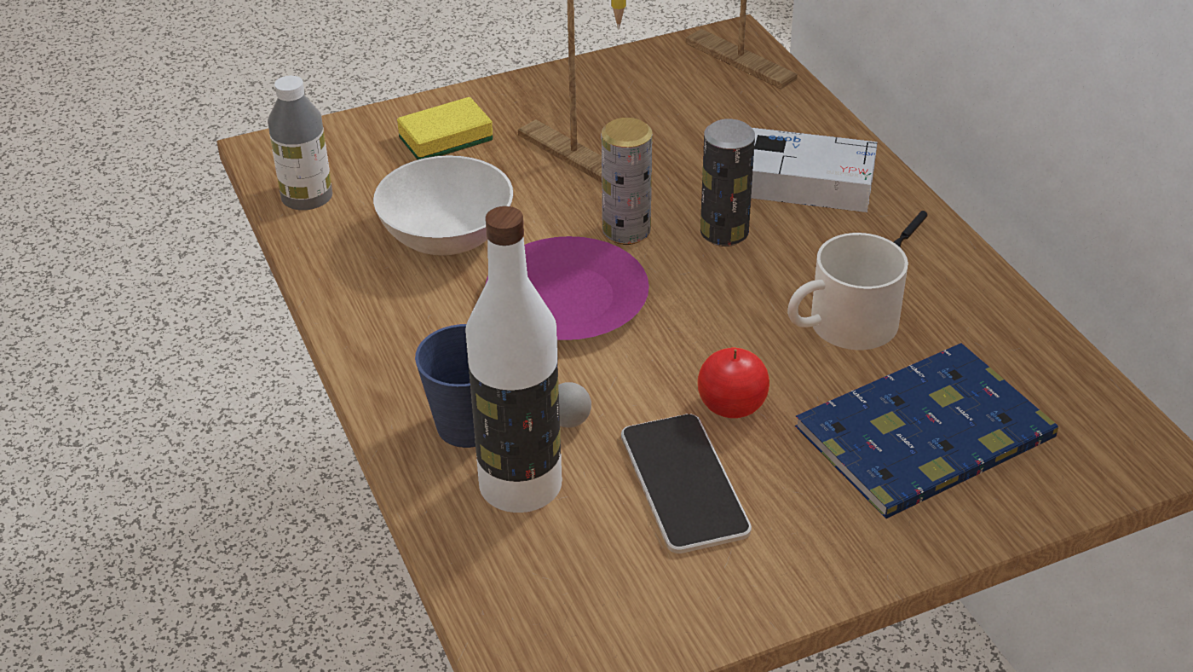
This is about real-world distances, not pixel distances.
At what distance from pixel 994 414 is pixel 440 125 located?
2.409 feet

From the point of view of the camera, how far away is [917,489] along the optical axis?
1.41 metres

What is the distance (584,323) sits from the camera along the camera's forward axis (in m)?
1.60

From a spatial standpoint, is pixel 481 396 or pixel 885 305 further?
pixel 885 305

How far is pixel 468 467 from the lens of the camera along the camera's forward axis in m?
1.45

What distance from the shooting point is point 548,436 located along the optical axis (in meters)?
1.36

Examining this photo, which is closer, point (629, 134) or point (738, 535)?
point (738, 535)

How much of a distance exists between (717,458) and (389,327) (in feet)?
1.25

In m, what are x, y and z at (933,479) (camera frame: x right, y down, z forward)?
(0.304, 0.130, 1.415)

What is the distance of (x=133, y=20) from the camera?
3.37 m

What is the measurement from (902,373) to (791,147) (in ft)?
1.19

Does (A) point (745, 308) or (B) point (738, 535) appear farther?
(A) point (745, 308)

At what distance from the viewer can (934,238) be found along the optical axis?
1.71 metres

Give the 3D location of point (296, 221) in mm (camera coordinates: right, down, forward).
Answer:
(-334, -127, 1744)

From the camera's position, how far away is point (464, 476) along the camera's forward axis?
1.44 m

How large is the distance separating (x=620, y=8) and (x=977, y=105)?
0.42m

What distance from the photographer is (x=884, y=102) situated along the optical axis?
1.97 meters
